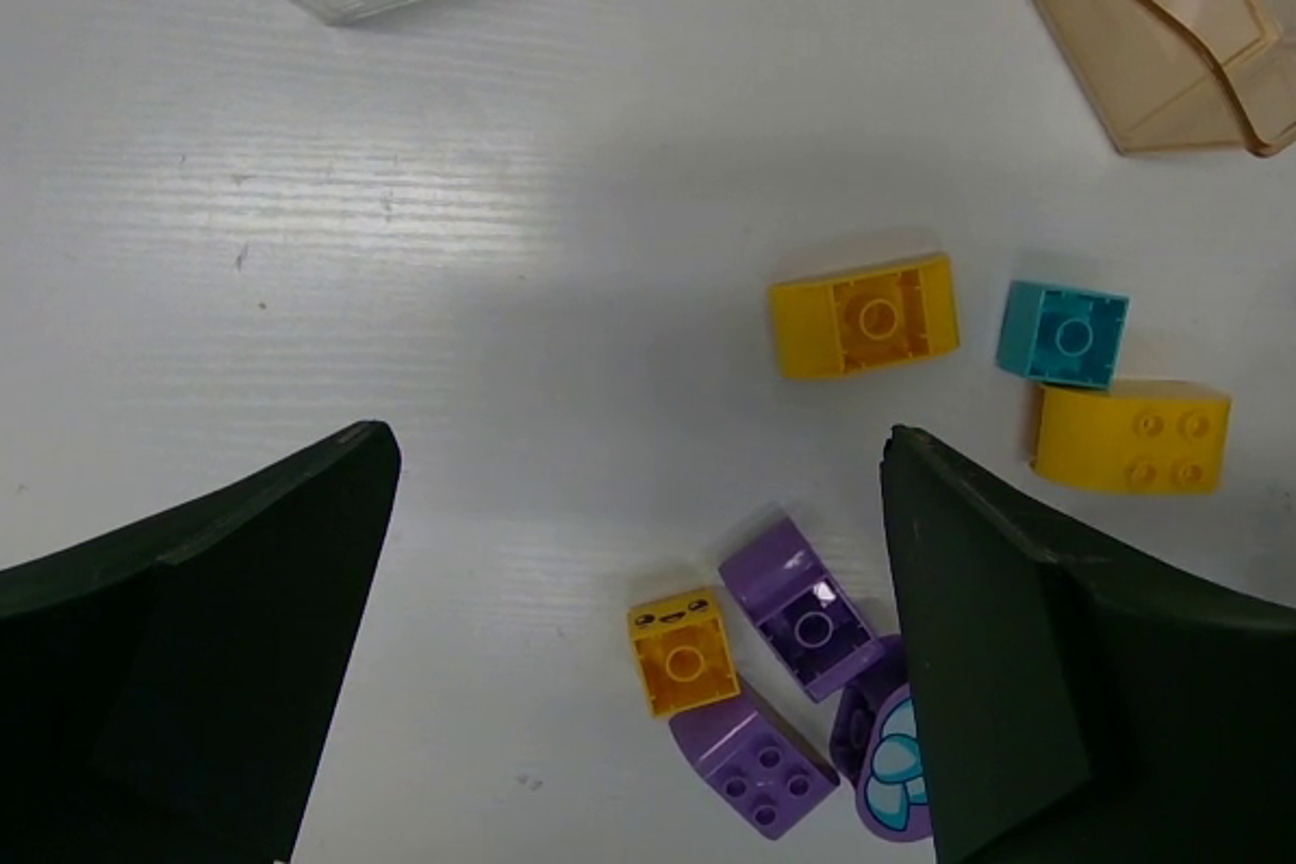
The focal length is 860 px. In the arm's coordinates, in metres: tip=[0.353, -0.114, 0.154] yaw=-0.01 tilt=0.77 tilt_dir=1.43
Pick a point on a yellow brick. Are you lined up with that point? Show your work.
Yellow brick: at (869, 320)
Going straight down, the gripper lands at: (589, 351)
Offset right in the image ≈ 0.091 m
Offset up in the image ≈ 0.012 m
Image right, in the arm's axes = (cos(yaw), sin(yaw)) = (cos(-0.01), sin(-0.01)) = (1.000, -0.010)
Image up, in the arm's axes = (-sin(yaw), cos(yaw)) = (0.010, 1.000)
Move = offset right × image right + offset up × image up = 0.091 × (1.000, -0.010) + 0.012 × (0.010, 1.000) = (0.091, 0.011) m
New position = tip + move = (0.353, -0.114) + (0.091, 0.011) = (0.444, -0.103) m
Distance to move = √(0.091² + 0.011²) = 0.092 m
Lined up (within 0.02 m)? 0.092 ≥ 0.02, so no
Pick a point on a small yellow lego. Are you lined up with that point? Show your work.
Small yellow lego: at (1140, 435)
Going straight down, the gripper lands at: (589, 351)
Offset right in the image ≈ 0.174 m
Offset up in the image ≈ -0.023 m
Image right, in the arm's axes = (cos(yaw), sin(yaw)) = (cos(-0.01), sin(-0.01)) = (1.000, -0.010)
Image up, in the arm's axes = (-sin(yaw), cos(yaw)) = (0.010, 1.000)
Move = offset right × image right + offset up × image up = 0.174 × (1.000, -0.010) + (-0.023) × (0.010, 1.000) = (0.174, -0.025) m
New position = tip + move = (0.353, -0.114) + (0.174, -0.025) = (0.527, -0.139) m
Distance to move = √(0.174² + (-0.025)²) = 0.176 m
Lined up (within 0.02 m)? 0.176 ≥ 0.02, so no
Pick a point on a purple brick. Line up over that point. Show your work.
Purple brick: at (739, 745)
Going straight down, the gripper lands at: (589, 351)
Offset right in the image ≈ 0.050 m
Offset up in the image ≈ -0.137 m
Image right, in the arm's axes = (cos(yaw), sin(yaw)) = (cos(-0.01), sin(-0.01)) = (1.000, -0.010)
Image up, in the arm's axes = (-sin(yaw), cos(yaw)) = (0.010, 1.000)
Move = offset right × image right + offset up × image up = 0.050 × (1.000, -0.010) + (-0.137) × (0.010, 1.000) = (0.049, -0.138) m
New position = tip + move = (0.353, -0.114) + (0.049, -0.138) = (0.402, -0.252) m
Distance to move = √(0.049² + (-0.138)²) = 0.146 m
Lined up already (within 0.02 m)? 0.146 ≥ 0.02, so no
